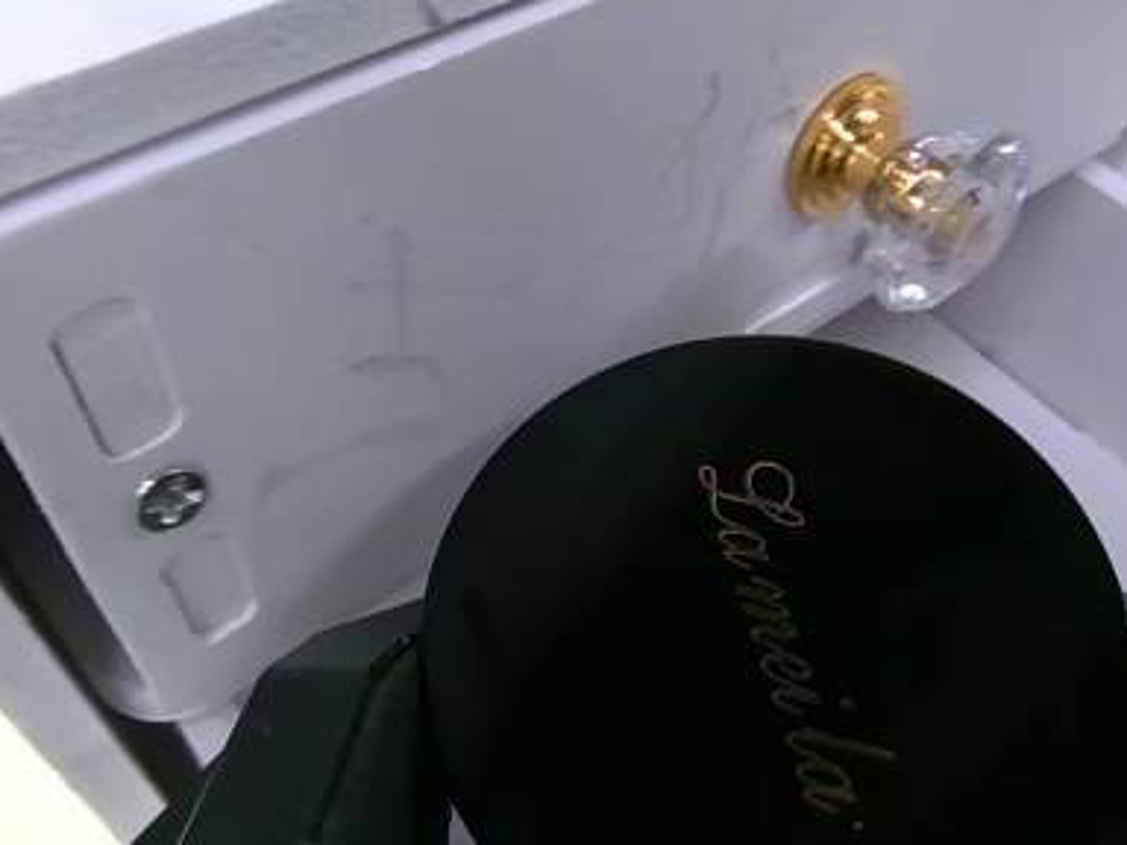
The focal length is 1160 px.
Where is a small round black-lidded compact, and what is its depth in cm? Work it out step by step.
Pixel: (779, 626)
Opposite edges: (470, 832), (1082, 514)
Size in pixels = sqrt((1082 - 470)^2 + (832 - 514)^2) = 690 px
Physical size: about 5.1 cm
Distance = focal length * physical size / size in pixels = 1160 * 5.1 / 690 = 8.6 cm
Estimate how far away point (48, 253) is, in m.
0.07
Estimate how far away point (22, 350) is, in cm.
6.8
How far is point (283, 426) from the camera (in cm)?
8.7
